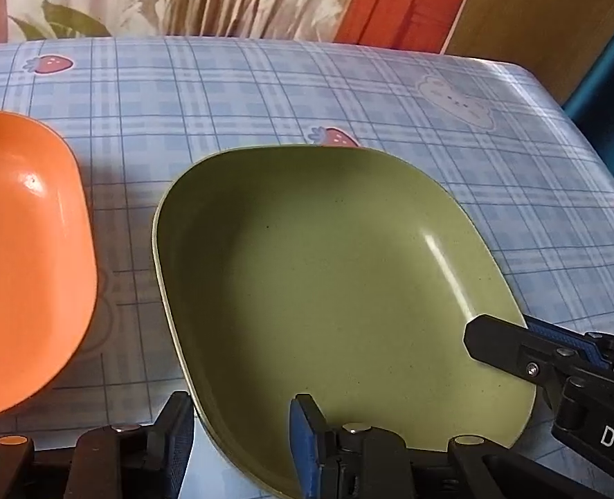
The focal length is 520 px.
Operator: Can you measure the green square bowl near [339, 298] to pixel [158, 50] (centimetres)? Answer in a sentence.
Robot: The real-world distance between the green square bowl near [339, 298] and pixel [158, 50] is approximately 19.3 centimeters.
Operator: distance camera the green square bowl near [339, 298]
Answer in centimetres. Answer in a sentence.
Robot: The depth of the green square bowl near [339, 298] is 21.3 centimeters.
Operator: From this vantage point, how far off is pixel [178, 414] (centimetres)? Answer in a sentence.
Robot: The distance from the camera to pixel [178, 414] is 11.4 centimeters.
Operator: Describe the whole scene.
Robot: An empty green bowl with rounded corners is on a table covered in a blue and white plaid cloth with strawberry prints, and part of an orange bowl or dish is at the left edge. Black gripper parts reach in from the bottom and right, with the green bowl's rim between some of them. Behind the table are patterned, red and brown areas.
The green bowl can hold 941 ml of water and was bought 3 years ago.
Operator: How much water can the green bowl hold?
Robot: 941 ml
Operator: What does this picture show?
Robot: A green bowl and part of an orange one sit on a blue plaid tablecloth, with black robot gripper parts at the edges of the view.
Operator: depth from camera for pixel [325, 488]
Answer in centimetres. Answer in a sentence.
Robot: Along the camera's viewing axis, pixel [325, 488] is 10.3 centimeters out.
